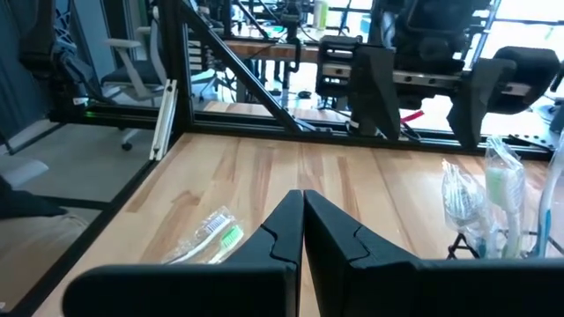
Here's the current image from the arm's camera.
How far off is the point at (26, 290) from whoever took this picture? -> ~10.5 inches
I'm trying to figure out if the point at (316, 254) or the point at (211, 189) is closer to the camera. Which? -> the point at (316, 254)
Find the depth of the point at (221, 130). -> ~22.3 inches
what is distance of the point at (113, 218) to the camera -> ~13.9 inches
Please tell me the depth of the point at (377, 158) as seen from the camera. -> ~20.5 inches
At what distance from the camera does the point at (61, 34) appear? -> ~20.6 inches
